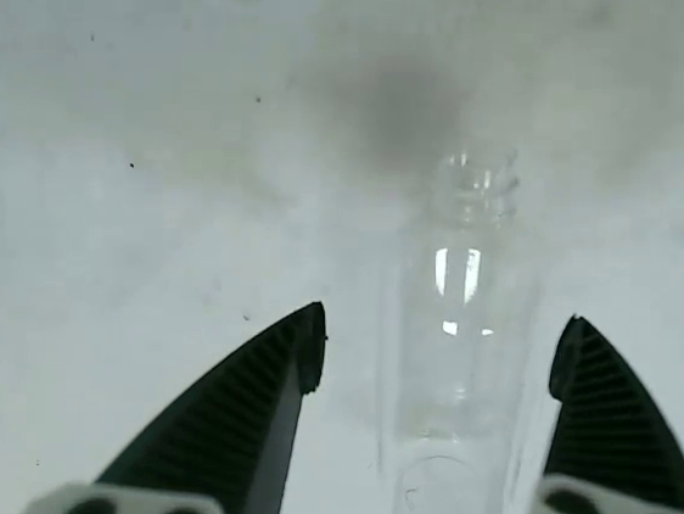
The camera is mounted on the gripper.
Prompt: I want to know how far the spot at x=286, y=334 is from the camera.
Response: Somewhere near 0.127 m.

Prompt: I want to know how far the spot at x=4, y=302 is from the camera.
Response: Somewhere near 0.181 m.

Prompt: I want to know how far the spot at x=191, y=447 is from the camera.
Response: Somewhere near 0.092 m.

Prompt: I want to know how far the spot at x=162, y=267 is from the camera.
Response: Somewhere near 0.176 m.

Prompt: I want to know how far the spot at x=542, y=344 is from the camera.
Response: Somewhere near 0.182 m.

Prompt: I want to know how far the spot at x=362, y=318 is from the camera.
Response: Somewhere near 0.181 m.

